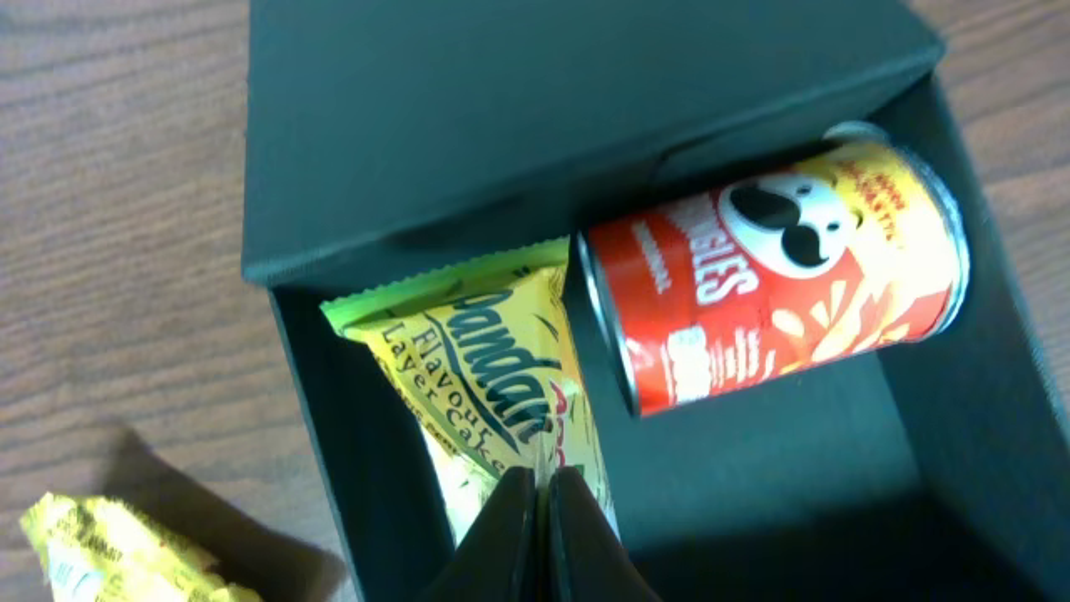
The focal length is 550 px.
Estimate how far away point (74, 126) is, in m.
0.239
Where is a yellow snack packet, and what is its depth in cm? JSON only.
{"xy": [117, 559], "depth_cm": 20.1}
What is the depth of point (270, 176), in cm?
16.2
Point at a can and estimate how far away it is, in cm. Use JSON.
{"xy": [796, 268], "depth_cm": 15.3}
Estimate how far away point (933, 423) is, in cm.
19.5
